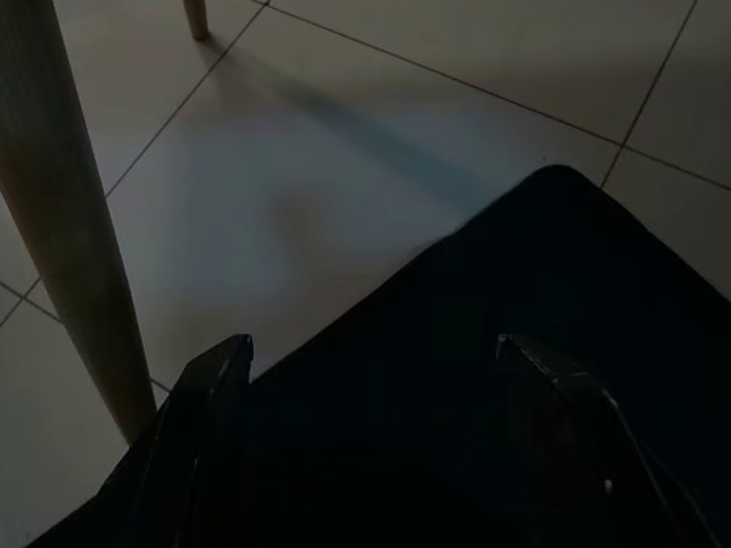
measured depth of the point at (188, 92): 85.9 centimetres
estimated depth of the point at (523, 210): 80.4 centimetres
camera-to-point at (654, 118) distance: 85.8 centimetres
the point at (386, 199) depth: 80.8 centimetres
